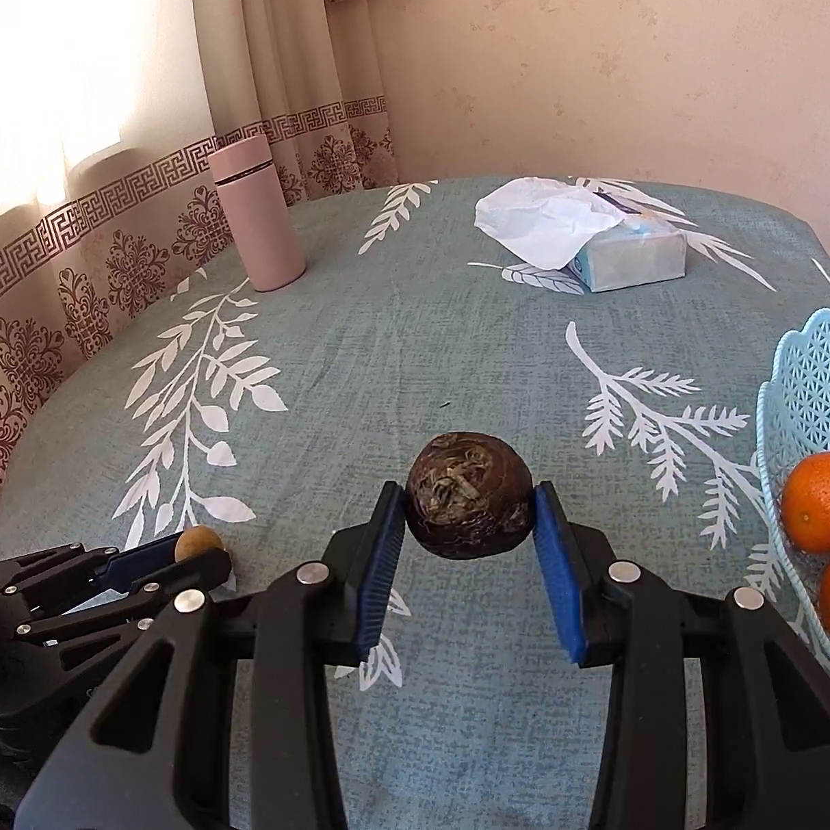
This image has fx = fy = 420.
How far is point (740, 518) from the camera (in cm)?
15.7
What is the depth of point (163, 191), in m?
0.46
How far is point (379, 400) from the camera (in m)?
0.25
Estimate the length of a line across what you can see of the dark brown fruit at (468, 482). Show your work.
Real size: about 3.8 cm
Edges: (466, 432), (472, 559)
Size in pixels = sqrt((472 - 466)^2 + (559 - 432)^2) = 127 px
